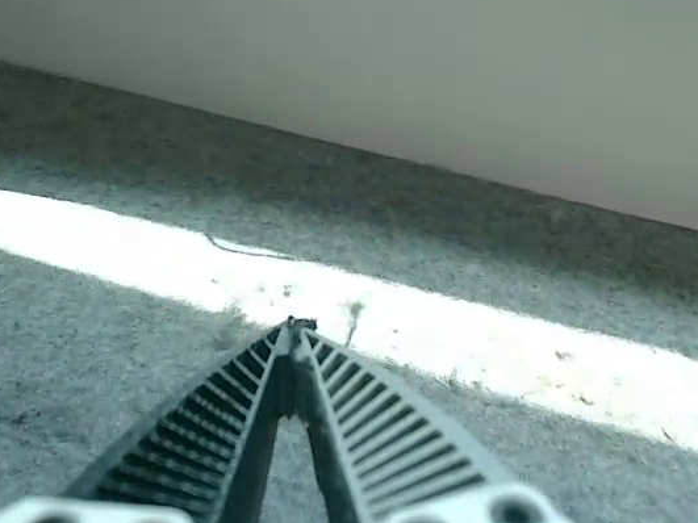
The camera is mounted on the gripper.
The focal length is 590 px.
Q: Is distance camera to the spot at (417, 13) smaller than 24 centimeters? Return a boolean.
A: false
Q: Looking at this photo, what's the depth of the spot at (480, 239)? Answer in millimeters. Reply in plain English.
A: The depth of the spot at (480, 239) is 410 millimeters.
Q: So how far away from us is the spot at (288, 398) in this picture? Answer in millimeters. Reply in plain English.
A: The estimated depth of the spot at (288, 398) from the camera is 126 millimeters.
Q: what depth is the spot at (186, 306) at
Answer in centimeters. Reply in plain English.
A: Seen from the camera, the spot at (186, 306) lies at a depth of 30.9 centimeters.
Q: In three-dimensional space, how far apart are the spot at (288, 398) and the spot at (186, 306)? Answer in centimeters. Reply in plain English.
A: The vector from the spot at (288, 398) to the spot at (186, 306) has a length of 19.8 centimeters.
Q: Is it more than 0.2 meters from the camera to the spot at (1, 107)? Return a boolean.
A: true
